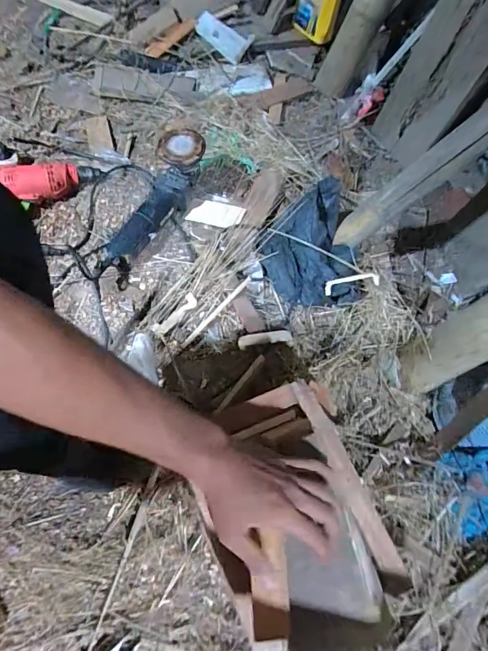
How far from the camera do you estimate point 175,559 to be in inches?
23.25

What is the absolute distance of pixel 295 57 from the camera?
1054 millimetres

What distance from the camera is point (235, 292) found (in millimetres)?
745

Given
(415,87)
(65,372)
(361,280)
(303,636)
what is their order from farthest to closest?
(415,87), (361,280), (303,636), (65,372)

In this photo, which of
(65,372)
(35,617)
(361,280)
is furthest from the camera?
(361,280)

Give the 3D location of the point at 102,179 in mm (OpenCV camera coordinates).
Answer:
(-305, -316, 865)

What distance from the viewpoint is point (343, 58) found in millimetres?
953

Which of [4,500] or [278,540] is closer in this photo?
[278,540]

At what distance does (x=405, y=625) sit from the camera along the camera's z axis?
1.705 ft

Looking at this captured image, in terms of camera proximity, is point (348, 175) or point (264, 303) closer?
point (264, 303)

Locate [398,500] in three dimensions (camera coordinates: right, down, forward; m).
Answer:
(0.215, 0.243, 0.557)

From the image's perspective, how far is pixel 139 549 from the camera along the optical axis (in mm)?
583

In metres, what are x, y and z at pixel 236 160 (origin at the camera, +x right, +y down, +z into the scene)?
(-0.018, -0.364, 0.883)

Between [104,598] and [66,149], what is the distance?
2.848 ft

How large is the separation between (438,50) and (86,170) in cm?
75.2

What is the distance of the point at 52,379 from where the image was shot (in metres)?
0.25

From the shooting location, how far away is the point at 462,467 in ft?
2.02

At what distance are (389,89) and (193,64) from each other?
19.36 inches

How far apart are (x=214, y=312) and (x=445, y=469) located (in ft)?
1.48

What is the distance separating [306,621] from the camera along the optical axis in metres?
0.39

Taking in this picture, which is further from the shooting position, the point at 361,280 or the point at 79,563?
the point at 361,280

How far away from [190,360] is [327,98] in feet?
2.52

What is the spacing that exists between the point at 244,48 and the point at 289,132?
0.871 feet
